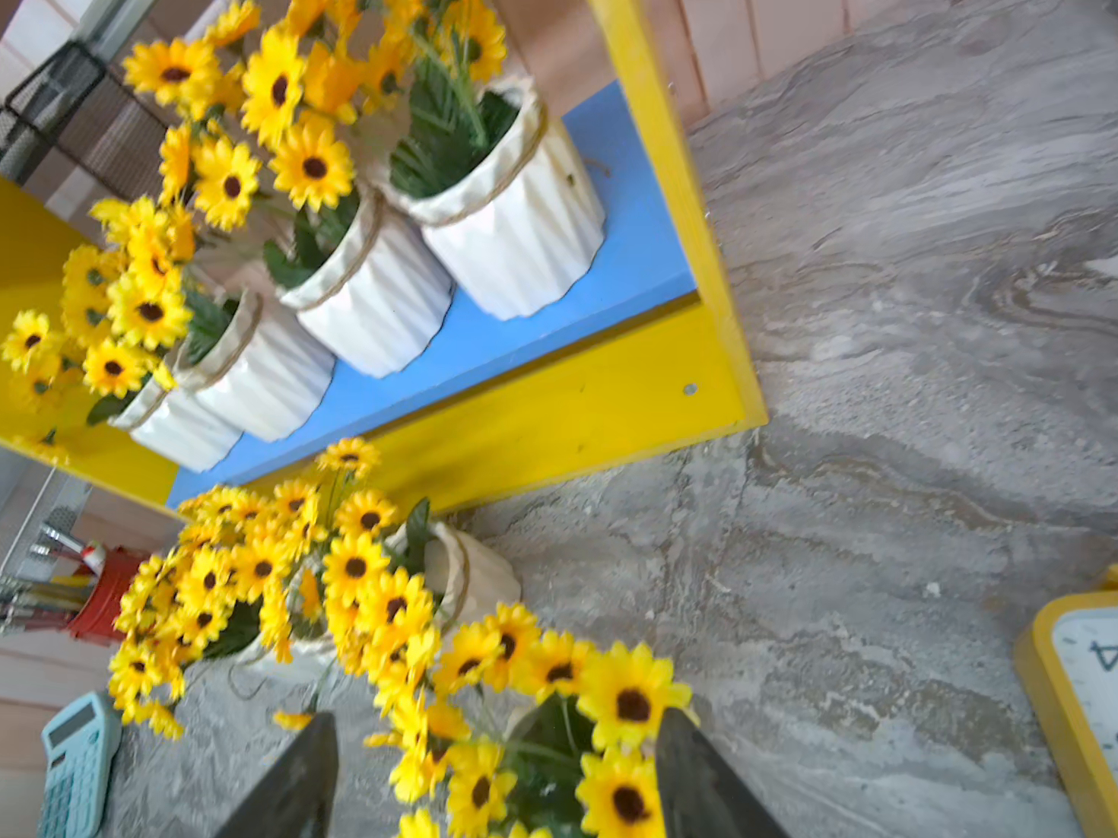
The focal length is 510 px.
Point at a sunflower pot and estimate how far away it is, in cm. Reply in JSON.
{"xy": [370, 302], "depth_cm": 31.6}
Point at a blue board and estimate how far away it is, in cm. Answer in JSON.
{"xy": [639, 277], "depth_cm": 26.6}
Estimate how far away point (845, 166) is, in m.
0.399
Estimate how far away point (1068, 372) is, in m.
0.266
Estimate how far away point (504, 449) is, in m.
0.457
